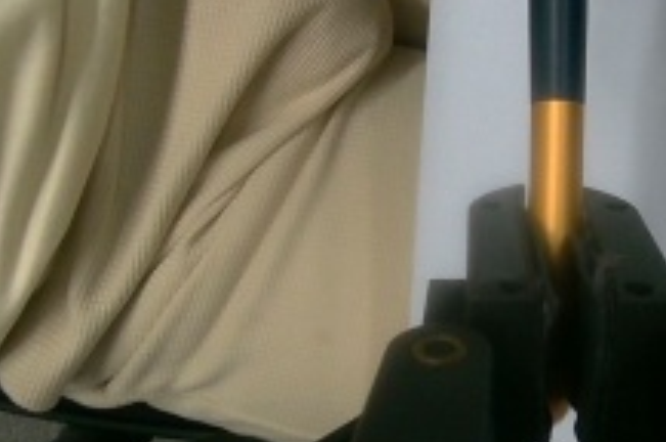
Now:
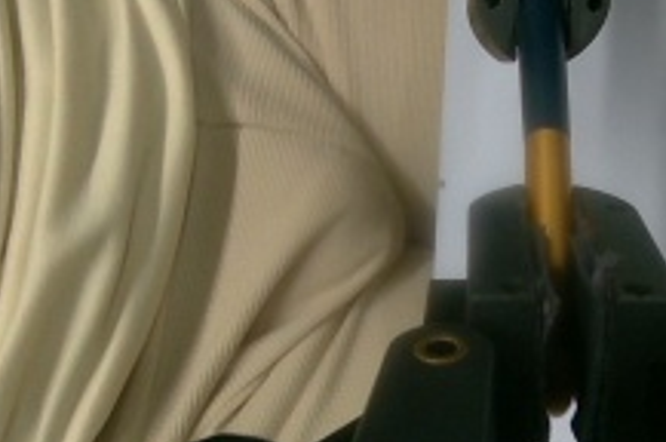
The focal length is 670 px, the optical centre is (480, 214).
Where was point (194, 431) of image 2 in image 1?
[167, 244]
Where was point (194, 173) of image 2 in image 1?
out of view
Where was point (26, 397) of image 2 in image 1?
out of view
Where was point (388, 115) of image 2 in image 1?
out of view
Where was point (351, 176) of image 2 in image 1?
out of view
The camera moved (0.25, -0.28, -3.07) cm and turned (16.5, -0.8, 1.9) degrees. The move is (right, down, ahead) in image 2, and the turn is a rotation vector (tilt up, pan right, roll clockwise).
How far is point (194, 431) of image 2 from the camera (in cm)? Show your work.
Match in image 1: (167, 244)
Lens distortion: small
With the camera's turn undone = (167, 244) rotated by (-16.5, 0.8, -1.9) degrees = (165, 456)
Disparity in x = 165 − 194 = -29 px
Pixels from centre = 165 − 480 = -315 px
Depth = (focal length × move right − pixels from centre × move ahead) / disparity = (670 × 0.25 − (-315) × (-3.07)) / (-29) = (167.5 − 967.05) / (-29) = -799.55 / (-29) = 27.6 cm
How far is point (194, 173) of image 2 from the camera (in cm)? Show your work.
Match in image 1: out of view, so can't triangulate
Depth by eye ≈ 29.0 cm
